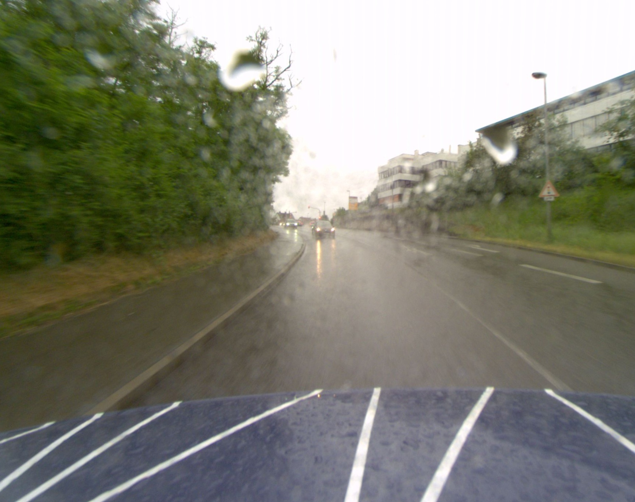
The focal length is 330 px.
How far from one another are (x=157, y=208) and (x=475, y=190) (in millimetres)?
27045

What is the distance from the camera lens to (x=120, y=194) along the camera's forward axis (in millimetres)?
7813

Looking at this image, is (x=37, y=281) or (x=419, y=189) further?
(x=419, y=189)

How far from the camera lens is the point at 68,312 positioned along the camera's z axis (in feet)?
19.9

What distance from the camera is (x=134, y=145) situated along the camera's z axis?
31.7 feet

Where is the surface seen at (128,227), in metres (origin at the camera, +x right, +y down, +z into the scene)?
(-4.11, -0.59, 8.47)

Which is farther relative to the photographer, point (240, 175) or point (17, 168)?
point (240, 175)

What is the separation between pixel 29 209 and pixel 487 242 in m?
18.4

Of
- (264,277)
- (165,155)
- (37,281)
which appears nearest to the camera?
(37,281)

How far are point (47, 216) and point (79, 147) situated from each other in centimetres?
209

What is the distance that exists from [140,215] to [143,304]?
9.69 feet

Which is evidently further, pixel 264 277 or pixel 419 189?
pixel 419 189

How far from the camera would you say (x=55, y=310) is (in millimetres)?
5975

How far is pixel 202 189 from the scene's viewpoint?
13337 mm

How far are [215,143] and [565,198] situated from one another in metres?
18.5

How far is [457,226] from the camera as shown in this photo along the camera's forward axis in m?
26.1

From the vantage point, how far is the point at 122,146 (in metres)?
9.81

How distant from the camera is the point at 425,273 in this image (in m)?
9.53

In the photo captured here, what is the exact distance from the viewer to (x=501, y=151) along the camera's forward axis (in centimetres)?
2238

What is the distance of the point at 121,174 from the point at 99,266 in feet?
7.38

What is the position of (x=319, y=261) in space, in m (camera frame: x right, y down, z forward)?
(0.25, 0.38, 13.46)

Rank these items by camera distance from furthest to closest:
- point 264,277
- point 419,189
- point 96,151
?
point 419,189
point 264,277
point 96,151

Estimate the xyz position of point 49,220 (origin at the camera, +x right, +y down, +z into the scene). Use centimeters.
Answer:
(-419, -54, 629)
